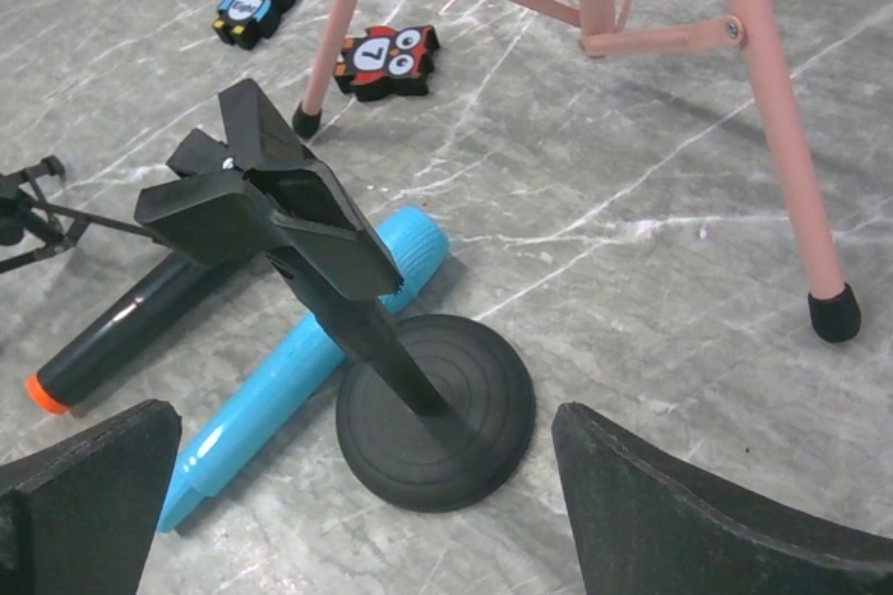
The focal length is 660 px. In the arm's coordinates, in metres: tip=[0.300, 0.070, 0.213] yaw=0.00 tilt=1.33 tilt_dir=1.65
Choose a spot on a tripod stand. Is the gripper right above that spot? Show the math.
Tripod stand: at (5, 208)
Going straight down, the gripper lands at: (505, 545)
Offset right in the picture ≈ -0.309 m
Offset up in the picture ≈ 0.220 m
Picture right, in the arm's axes = (cos(yaw), sin(yaw)) = (cos(0.00), sin(0.00)) = (1.000, 0.000)
Picture up, in the arm's axes = (-sin(yaw), cos(yaw)) = (0.000, 1.000)
Move = offset right × picture right + offset up × picture up = -0.309 × (1.000, 0.000) + 0.220 × (0.000, 1.000) = (-0.309, 0.220) m
New position = tip + move = (0.300, 0.070) + (-0.309, 0.220) = (-0.009, 0.290) m
Distance to move = √((-0.309)² + 0.220²) = 0.379 m
Lined up (within 0.02 m)? 0.379 ≥ 0.02, so no
